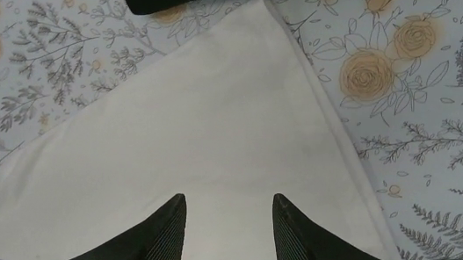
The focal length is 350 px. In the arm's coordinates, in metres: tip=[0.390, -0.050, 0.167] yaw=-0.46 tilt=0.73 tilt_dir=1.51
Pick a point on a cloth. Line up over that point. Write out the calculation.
Cloth: at (229, 123)
Going straight down, the gripper lands at: (290, 144)
Error right in the image ≈ -0.055 m
Error up in the image ≈ 0.015 m
Image right, in the arm's axes = (cos(yaw), sin(yaw)) = (cos(-0.46), sin(-0.46)) = (0.896, -0.444)
Image up, in the arm's axes = (-sin(yaw), cos(yaw)) = (0.444, 0.896)
Move = error right × image right + error up × image up = -0.055 × (0.896, -0.444) + 0.015 × (0.444, 0.896) = (-0.043, 0.038) m
Goal = tip + move = (0.390, -0.050) + (-0.043, 0.038) = (0.347, -0.012) m
Distance to move = √((-0.043)² + 0.038²) = 0.057 m
Lined up before the move (within 0.02 m)? 0.057 ≥ 0.02, so no
